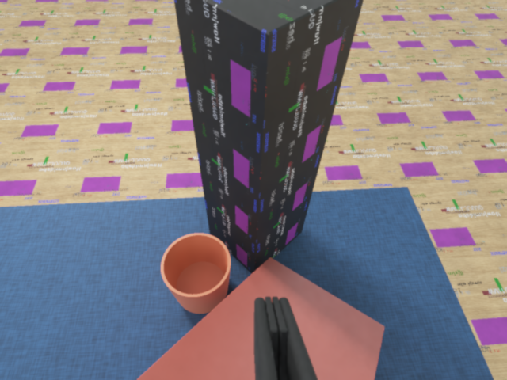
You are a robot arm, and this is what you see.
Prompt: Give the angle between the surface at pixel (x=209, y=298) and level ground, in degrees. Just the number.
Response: 86

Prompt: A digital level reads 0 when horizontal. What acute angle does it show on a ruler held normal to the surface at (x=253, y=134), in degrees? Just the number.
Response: 0

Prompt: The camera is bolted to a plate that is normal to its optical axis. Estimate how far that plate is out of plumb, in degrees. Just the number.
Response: 52

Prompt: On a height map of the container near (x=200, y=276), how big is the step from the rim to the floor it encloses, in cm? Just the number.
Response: 5

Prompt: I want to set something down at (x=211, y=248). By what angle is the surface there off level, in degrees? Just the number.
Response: 86

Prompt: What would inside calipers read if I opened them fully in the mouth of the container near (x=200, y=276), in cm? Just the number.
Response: 6

